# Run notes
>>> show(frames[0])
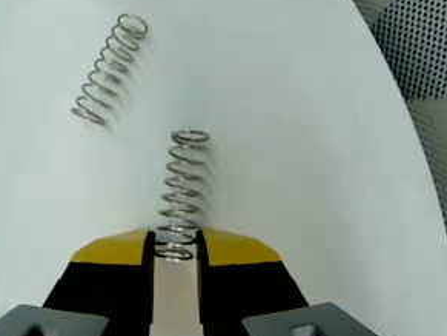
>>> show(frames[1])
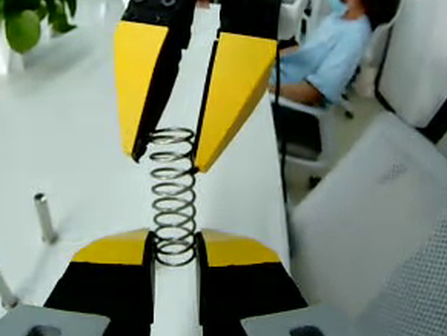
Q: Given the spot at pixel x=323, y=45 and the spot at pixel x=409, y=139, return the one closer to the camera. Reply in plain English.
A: The spot at pixel x=409, y=139 is closest.
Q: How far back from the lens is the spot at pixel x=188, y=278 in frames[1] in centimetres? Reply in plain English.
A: Maybe 29.0 cm.
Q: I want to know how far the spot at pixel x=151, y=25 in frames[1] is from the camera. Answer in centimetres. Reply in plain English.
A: That's 11.0 cm.
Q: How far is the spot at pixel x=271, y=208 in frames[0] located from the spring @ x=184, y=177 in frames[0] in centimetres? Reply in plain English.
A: ~3.8 cm
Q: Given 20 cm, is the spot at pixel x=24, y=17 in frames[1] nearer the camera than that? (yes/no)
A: No.
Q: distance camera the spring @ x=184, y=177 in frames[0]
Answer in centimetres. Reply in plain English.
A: 13.4 cm from the camera.
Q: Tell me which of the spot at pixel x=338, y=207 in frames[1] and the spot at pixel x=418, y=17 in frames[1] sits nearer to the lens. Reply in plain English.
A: The spot at pixel x=338, y=207 in frames[1].
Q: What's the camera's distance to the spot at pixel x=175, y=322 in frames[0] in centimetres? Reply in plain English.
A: Depth: 12.6 cm.
